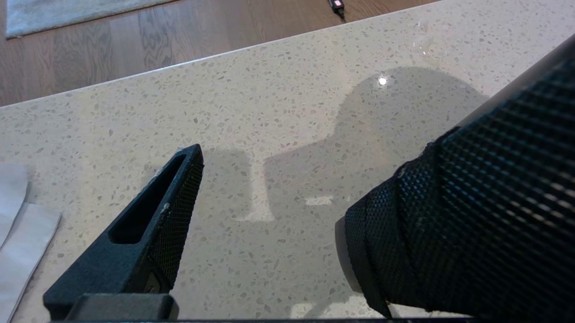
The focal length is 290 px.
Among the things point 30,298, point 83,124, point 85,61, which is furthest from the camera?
point 85,61

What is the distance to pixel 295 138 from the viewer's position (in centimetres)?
21.3

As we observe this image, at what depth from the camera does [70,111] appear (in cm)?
22.2

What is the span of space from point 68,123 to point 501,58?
0.351 meters

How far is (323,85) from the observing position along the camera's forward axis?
0.746 ft

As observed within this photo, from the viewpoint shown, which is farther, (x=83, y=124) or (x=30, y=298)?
(x=83, y=124)

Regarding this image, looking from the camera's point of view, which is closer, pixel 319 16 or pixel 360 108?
pixel 360 108

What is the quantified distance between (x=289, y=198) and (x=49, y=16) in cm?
168.4

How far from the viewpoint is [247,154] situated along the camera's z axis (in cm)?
21.0

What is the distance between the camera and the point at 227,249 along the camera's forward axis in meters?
0.192

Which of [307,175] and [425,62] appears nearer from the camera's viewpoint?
[307,175]

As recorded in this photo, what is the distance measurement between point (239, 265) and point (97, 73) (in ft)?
4.439

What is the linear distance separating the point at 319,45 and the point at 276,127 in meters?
0.083

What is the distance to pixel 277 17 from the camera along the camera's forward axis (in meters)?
1.299

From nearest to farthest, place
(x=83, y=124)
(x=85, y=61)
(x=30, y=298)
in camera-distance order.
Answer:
(x=30, y=298), (x=83, y=124), (x=85, y=61)

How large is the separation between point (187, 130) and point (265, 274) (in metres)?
0.117

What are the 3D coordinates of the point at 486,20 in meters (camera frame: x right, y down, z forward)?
(0.173, -0.126, 0.250)

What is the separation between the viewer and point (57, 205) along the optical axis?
0.201 metres

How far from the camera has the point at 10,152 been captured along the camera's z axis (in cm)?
21.3

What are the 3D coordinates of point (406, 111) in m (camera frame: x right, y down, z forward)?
(0.091, -0.041, 0.223)

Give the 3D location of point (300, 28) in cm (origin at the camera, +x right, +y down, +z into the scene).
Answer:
(5.3, -60.4, 127.0)

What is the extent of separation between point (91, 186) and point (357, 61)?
22.3 cm

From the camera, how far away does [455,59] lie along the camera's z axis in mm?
239
